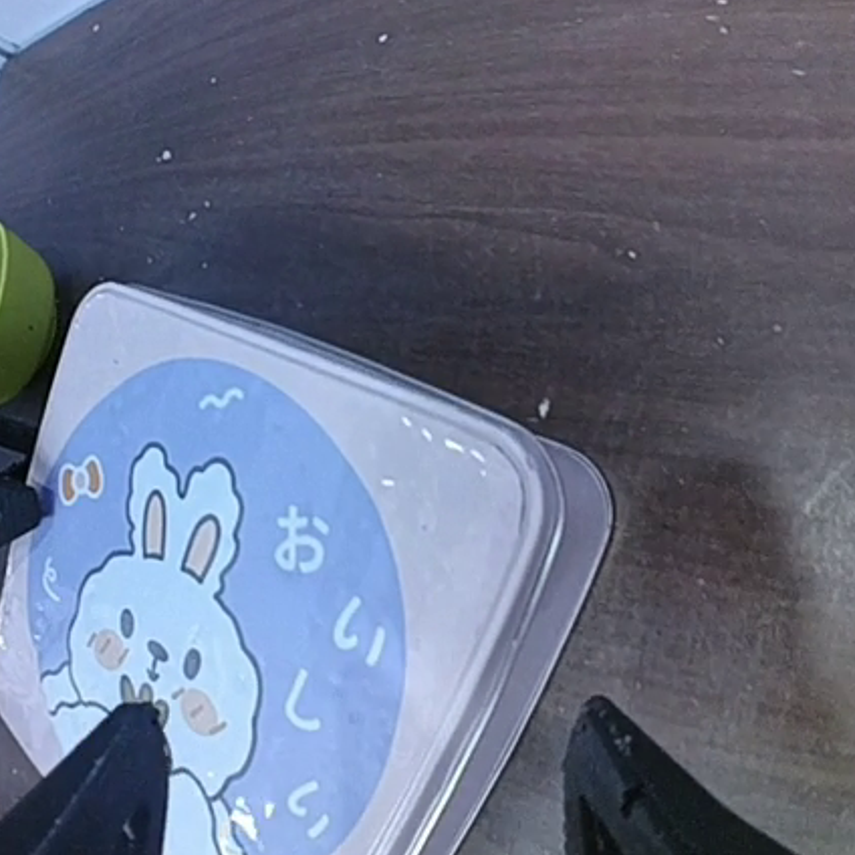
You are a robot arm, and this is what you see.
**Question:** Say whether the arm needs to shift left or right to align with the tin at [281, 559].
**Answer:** Left.

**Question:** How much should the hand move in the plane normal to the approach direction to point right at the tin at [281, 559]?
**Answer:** Left 0.8 inches and down 1.0 inches.

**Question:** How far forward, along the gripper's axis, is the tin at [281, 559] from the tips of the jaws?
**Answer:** Around 2.9 inches.

